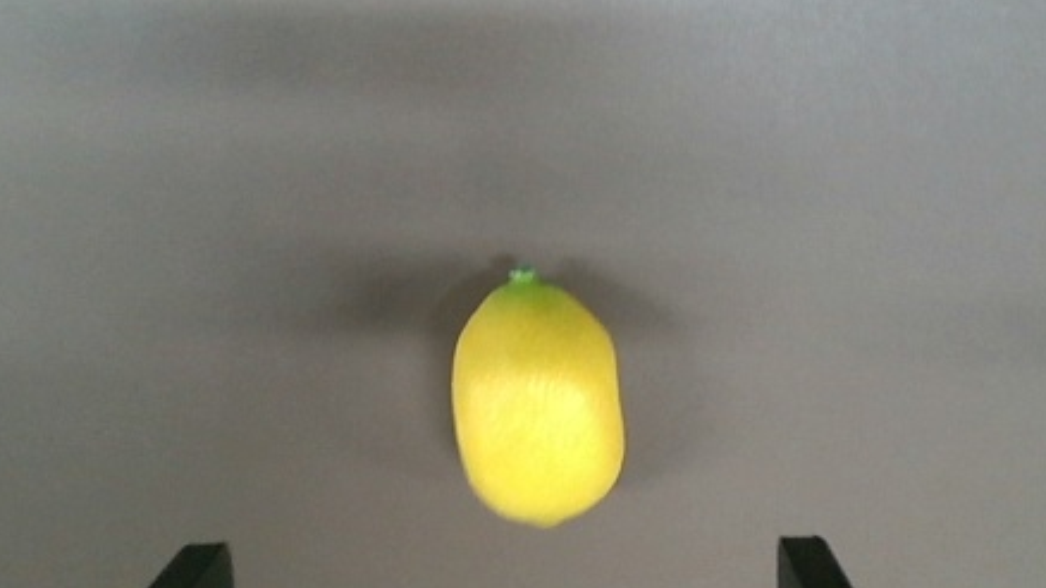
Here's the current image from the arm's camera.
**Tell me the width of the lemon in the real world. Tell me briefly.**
The width of the lemon is 5.5 centimetres.

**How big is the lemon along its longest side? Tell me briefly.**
A ruler laid along the lemon would read about 8.8 centimetres.

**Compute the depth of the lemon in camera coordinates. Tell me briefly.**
The camera is separated from the lemon by 30.0 centimetres.

